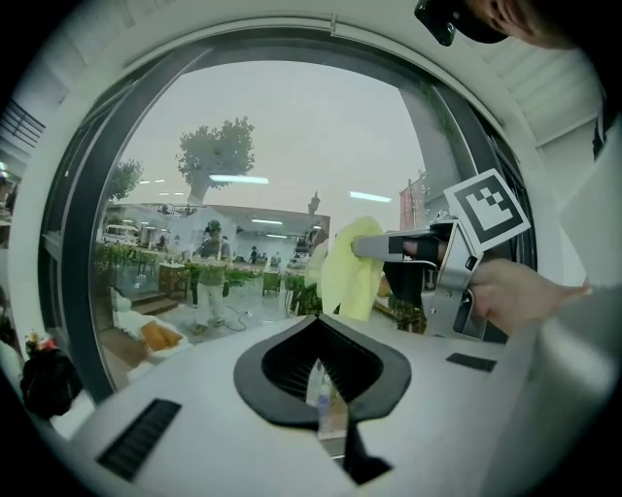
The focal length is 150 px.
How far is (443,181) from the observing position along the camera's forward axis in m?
0.714

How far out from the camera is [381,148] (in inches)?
27.24

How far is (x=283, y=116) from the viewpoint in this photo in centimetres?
57.0

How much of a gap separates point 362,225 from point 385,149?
80.1 centimetres

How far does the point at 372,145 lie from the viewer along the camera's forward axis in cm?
67.6

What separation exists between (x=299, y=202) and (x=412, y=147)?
0.897 m

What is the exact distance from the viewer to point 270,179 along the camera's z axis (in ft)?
1.944

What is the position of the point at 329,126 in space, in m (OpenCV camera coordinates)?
(0.085, -0.593, 0.612)

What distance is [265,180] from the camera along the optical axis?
1.935 ft

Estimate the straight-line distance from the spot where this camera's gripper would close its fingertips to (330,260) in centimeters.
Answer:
9.1

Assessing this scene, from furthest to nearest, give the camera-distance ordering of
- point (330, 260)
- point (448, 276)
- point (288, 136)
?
point (288, 136)
point (330, 260)
point (448, 276)

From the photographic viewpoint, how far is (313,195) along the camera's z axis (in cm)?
64.0

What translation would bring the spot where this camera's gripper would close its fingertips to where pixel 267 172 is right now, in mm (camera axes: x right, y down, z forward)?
(-205, -372, 476)

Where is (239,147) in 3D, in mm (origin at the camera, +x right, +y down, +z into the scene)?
(-340, -457, 564)

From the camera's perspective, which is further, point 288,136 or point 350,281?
point 288,136

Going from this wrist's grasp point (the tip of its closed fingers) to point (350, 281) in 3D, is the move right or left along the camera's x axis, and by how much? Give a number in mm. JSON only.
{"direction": "right", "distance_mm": 45}

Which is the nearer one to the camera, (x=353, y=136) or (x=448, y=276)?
(x=448, y=276)

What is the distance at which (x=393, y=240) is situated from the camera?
0.159 meters

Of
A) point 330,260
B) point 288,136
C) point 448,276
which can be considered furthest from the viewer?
point 288,136

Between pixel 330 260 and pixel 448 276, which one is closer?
pixel 448 276

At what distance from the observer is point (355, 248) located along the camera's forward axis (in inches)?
7.71

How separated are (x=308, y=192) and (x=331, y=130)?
1.160 feet

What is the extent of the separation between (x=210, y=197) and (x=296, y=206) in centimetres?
39.9

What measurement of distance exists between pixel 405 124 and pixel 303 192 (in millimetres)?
967

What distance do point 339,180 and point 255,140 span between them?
0.437m

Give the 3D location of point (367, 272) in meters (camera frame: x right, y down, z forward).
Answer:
(0.079, 0.039, 0.202)
